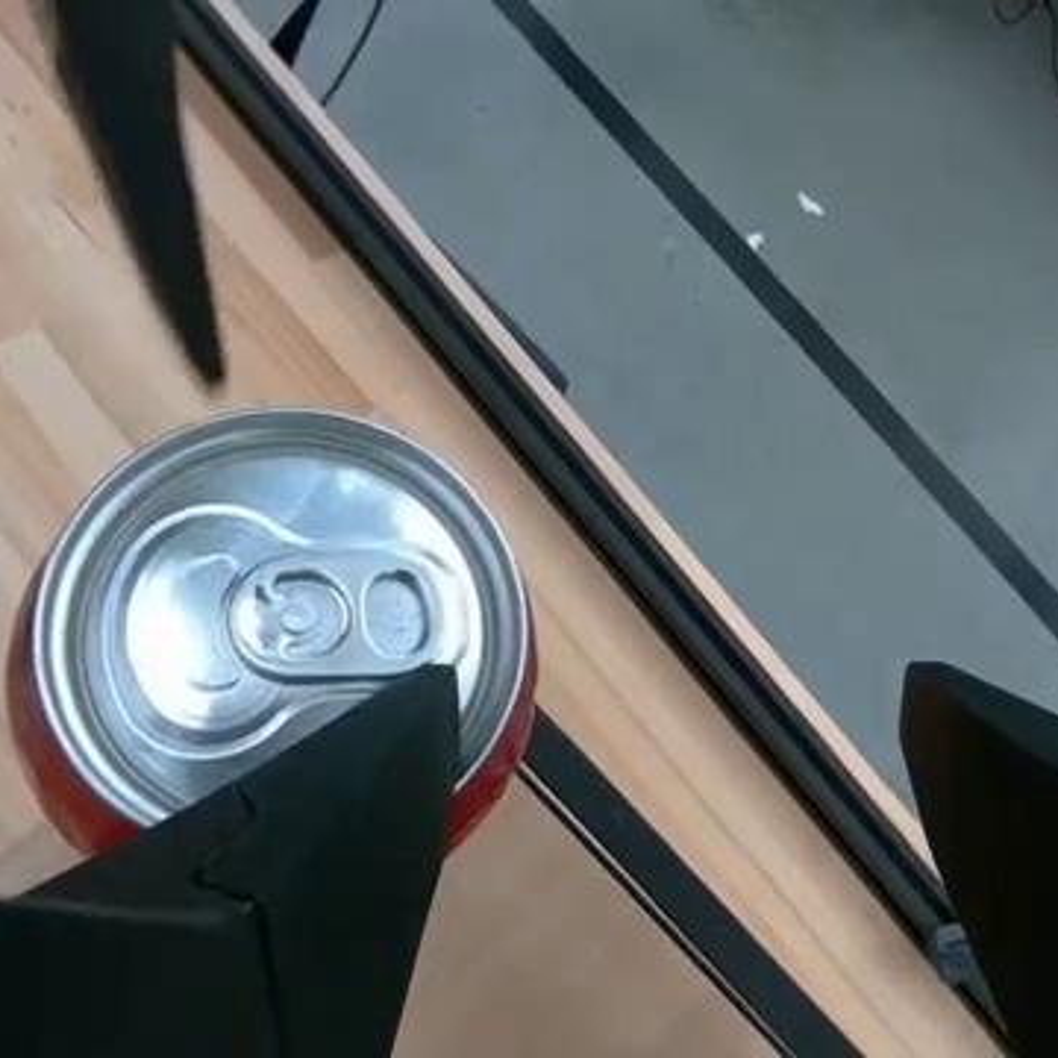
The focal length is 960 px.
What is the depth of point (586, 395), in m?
1.49
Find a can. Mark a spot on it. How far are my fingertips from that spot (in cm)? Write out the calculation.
Where the fingertips would meet: pixel (693, 698), depth ~ 10.9 cm
Can: pixel (277, 568), depth ~ 11.3 cm
Ahead = object depth - fingertip depth = 11.3 - 10.9 = 0.4 cm
Right of the fingertips ~ -4.9 cm
Down from the fingertips ~ -1.5 cm
Total distance = sqrt(ahead**2 + right**2 + down**2) = sqrt(0.4**2 + (-4.9)**2 + (-1.5)**2) = 5.1 cm
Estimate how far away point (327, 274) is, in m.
0.44
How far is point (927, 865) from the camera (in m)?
0.40
